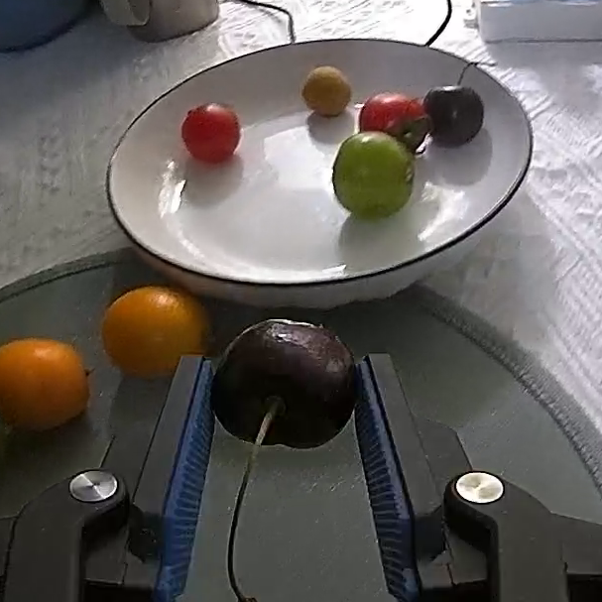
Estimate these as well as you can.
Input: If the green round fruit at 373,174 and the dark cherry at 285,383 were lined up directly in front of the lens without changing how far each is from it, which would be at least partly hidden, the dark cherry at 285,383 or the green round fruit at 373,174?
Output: the green round fruit
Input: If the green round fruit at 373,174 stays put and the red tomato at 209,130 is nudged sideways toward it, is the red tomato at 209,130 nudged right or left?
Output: right
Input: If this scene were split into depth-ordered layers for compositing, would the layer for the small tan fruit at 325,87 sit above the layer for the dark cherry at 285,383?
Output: no
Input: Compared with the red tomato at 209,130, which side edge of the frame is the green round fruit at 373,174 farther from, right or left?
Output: left
